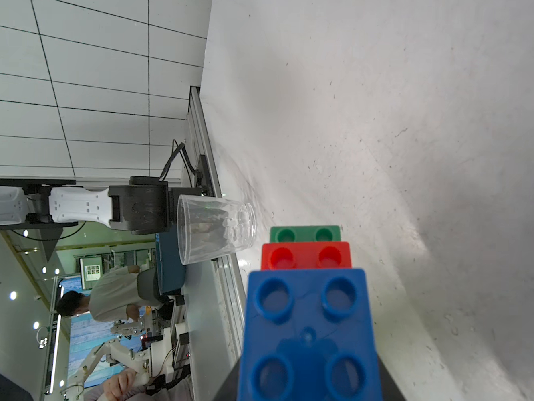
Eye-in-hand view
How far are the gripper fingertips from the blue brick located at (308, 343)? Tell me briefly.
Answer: 3.5 cm from the fingertips.
